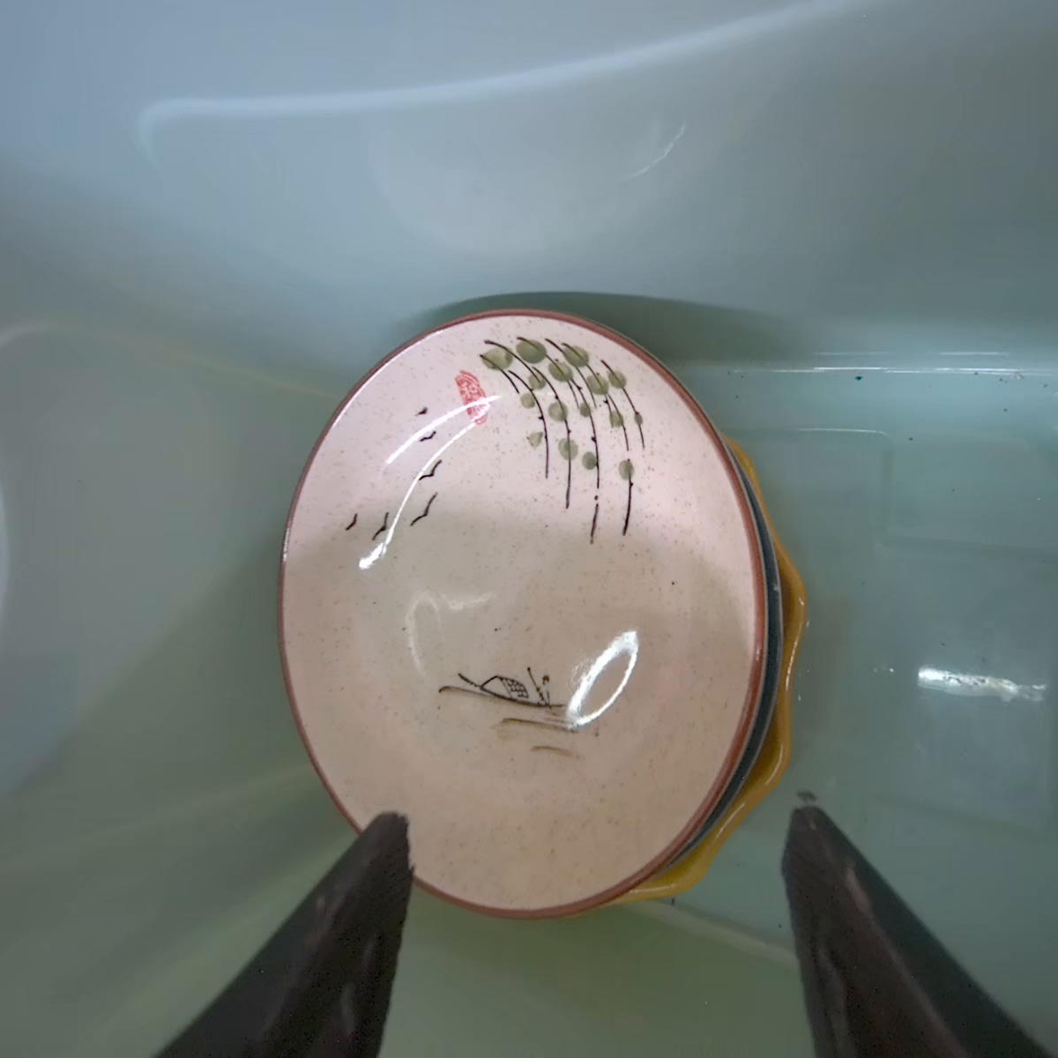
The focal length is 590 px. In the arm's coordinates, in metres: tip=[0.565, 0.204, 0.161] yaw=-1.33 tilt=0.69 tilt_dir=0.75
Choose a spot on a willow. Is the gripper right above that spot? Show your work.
Willow: at (518, 605)
Where the gripper would land: (695, 726)
Error right in the picture ≈ -0.068 m
Error up in the picture ≈ 0.031 m
Picture right, in the arm's axes = (cos(yaw), sin(yaw)) = (cos(-1.33), sin(-1.33)) = (0.238, -0.971)
Picture up, in the arm's axes = (-sin(yaw), cos(yaw)) = (0.971, 0.238)
Move = error right × picture right + error up × picture up = -0.068 × (0.238, -0.971) + 0.031 × (0.971, 0.238) = (0.014, 0.073) m
New position = tip + move = (0.565, 0.204) + (0.014, 0.073) = (0.579, 0.277) m
Length of the move = √(0.014² + 0.073²) = 0.074 m
Lined up (within 0.02 m)? 0.074 ≥ 0.02, so no
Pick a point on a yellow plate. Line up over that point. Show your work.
Yellow plate: at (783, 750)
Where the gripper would land: (695, 726)
Error right in the picture ≈ 0.022 m
Error up in the picture ≈ -0.012 m
Picture right, in the arm's axes = (cos(yaw), sin(yaw)) = (cos(-1.33), sin(-1.33)) = (0.238, -0.971)
Picture up, in the arm's axes = (-sin(yaw), cos(yaw)) = (0.971, 0.238)
Move = error right × picture right + error up × picture up = 0.022 × (0.238, -0.971) + (-0.012) × (0.971, 0.238) = (-0.006, -0.024) m
New position = tip + move = (0.565, 0.204) + (-0.006, -0.024) = (0.559, 0.180) m
Length of the move = √((-0.006)² + (-0.024)²) = 0.025 m
Lined up before the move (within 0.02 m)? 0.025 ≥ 0.02, so no
